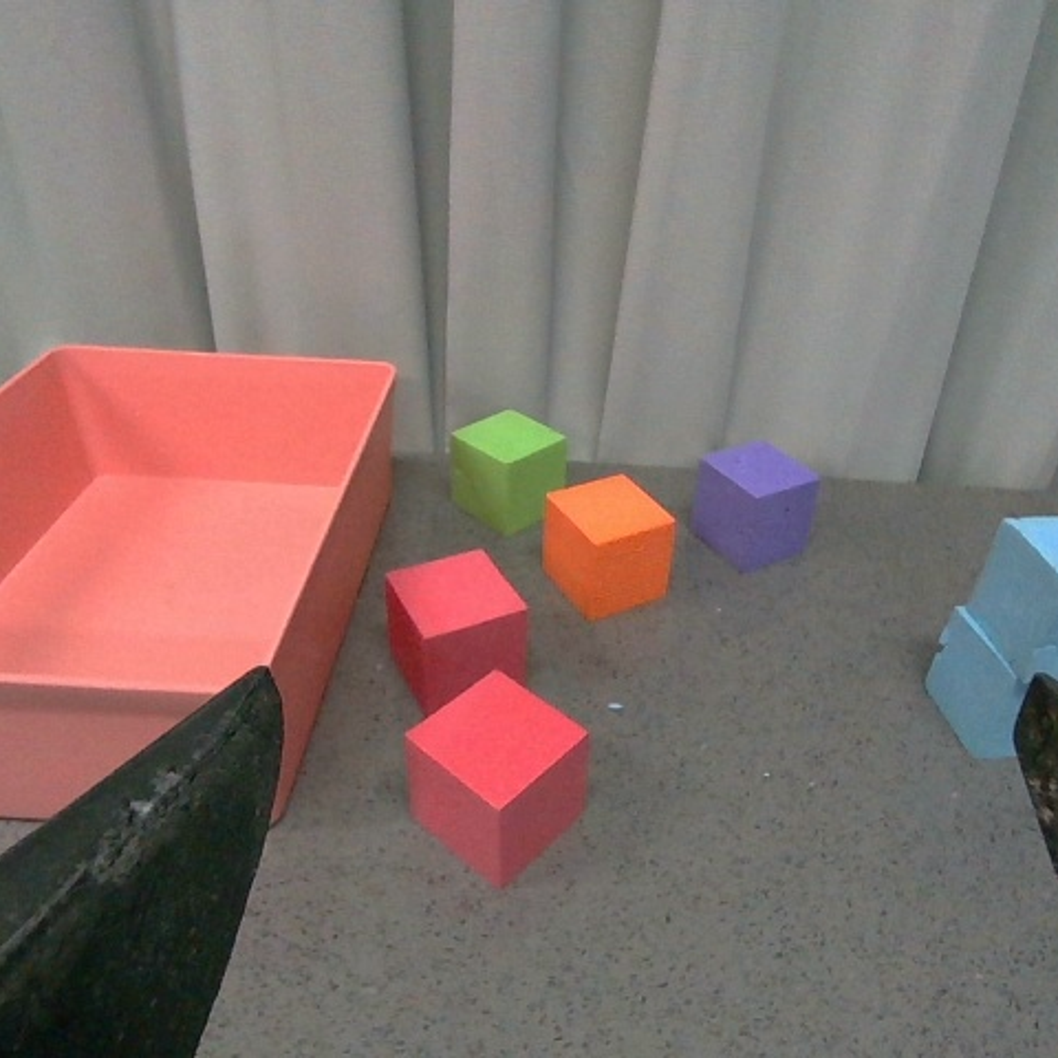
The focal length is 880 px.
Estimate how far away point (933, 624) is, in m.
0.57
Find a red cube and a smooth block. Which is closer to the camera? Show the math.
Red cube: at (457, 618), depth ≈ 45.6 cm
Smooth block: at (497, 765), depth ≈ 37.6 cm
Depths: 37.6 < 45.6
Closer to the camera: smooth block
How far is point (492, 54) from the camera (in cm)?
54.8
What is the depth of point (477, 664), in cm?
46.9
